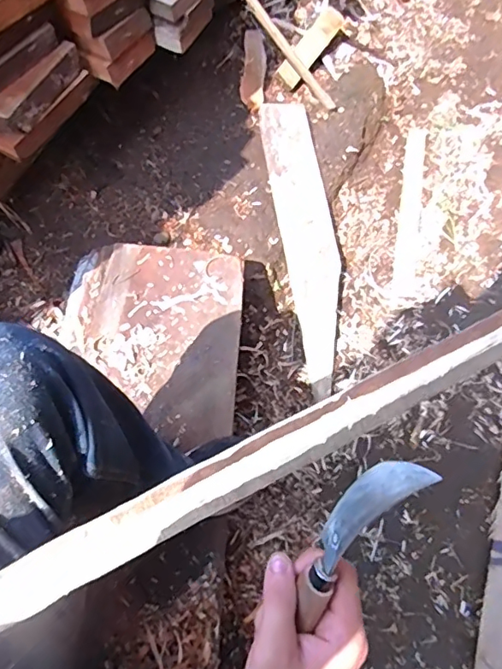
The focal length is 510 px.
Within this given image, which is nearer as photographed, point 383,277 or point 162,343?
point 162,343

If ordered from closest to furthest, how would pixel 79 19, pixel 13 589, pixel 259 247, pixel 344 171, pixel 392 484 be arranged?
1. pixel 392 484
2. pixel 13 589
3. pixel 79 19
4. pixel 259 247
5. pixel 344 171

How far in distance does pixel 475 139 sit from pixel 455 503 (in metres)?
0.887

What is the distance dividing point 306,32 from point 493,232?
0.667 metres

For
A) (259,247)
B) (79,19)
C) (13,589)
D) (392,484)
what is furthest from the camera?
(259,247)

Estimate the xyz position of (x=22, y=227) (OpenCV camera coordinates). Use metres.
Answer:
(-0.450, -0.211, 0.999)

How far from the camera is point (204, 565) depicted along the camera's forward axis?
0.743 meters

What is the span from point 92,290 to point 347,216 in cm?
60.3

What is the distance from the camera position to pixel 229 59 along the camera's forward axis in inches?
48.64

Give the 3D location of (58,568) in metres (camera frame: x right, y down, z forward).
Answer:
(-0.111, 0.135, 0.298)

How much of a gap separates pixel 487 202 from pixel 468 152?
0.178 m

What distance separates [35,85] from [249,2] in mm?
480

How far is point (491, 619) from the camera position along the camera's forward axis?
69.1cm

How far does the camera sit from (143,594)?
0.715 meters

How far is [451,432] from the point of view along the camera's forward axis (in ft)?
3.043

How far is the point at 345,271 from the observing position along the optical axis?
45.08 inches

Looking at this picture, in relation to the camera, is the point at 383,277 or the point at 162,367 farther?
the point at 383,277

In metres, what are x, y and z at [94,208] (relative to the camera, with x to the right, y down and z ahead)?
(-0.326, -0.264, 1.055)

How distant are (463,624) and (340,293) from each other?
62.6 centimetres

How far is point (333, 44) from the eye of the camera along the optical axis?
1278 millimetres

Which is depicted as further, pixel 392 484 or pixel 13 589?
pixel 13 589

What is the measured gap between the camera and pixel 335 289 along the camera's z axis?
1.088 meters

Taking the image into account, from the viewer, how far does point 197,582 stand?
0.730 m
